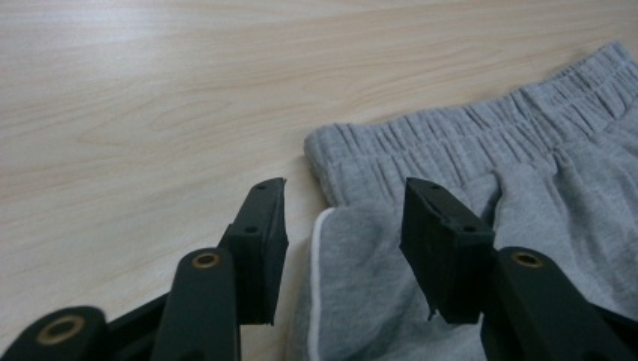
Is the shorts @ <361, 161> nearer to the point the photo was taken from than the point at <413, 36>? Answer yes or no. Answer: yes
Depth to the point at <381, 262>, please. Answer: roughly 4.2 inches
Estimate how far from the lens the point at <42, 233> is. Answer: roughly 4.4 inches
quick q: the point at <334, 151> under 3.8 inches from the cam? Answer yes or no. Answer: no
